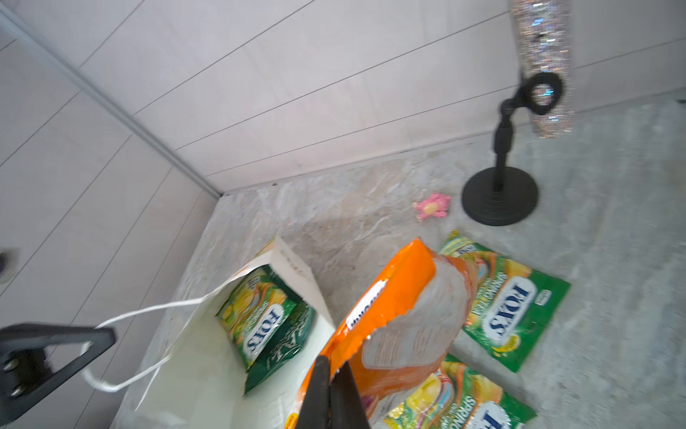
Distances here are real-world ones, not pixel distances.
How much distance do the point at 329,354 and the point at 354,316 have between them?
16 mm

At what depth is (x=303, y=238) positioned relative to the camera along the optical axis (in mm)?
604

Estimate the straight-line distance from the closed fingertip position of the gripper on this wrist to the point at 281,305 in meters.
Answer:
0.364

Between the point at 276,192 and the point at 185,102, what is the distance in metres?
0.312

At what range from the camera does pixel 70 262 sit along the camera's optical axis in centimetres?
61.0

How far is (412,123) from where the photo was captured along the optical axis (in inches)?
21.65

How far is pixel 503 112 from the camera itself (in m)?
0.292

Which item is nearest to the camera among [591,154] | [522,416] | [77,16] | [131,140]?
[522,416]

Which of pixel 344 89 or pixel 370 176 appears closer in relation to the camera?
pixel 344 89

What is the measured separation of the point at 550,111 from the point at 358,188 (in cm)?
37.4

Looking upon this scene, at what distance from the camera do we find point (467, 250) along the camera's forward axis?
395 mm

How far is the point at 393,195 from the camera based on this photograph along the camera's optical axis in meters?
0.539

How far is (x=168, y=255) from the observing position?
804 mm

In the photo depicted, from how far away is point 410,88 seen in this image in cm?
48.8

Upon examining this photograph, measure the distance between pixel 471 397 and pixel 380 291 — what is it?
0.321 meters

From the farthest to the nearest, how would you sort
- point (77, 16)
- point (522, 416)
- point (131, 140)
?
1. point (131, 140)
2. point (77, 16)
3. point (522, 416)

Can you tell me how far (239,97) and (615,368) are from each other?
0.755 m

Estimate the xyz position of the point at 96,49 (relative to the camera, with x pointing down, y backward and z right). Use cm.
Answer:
(-38.2, -54.2, -52.7)

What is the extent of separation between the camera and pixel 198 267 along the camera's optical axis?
757mm

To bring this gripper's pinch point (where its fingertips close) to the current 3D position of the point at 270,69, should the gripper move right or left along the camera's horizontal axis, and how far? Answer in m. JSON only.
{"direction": "left", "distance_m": 0.126}

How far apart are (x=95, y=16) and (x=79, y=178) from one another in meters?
0.363

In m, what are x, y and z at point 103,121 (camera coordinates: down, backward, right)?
(-0.284, -0.672, -0.636)

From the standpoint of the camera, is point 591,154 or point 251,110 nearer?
point 591,154

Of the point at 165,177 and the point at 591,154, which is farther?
the point at 165,177

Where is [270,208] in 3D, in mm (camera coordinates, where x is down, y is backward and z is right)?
(-59, -727, -185)

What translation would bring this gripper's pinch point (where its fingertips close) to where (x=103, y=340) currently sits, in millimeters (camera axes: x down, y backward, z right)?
(52, -145, -226)

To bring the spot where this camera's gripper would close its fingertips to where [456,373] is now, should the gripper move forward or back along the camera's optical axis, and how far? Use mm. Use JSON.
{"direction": "forward", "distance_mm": 226}
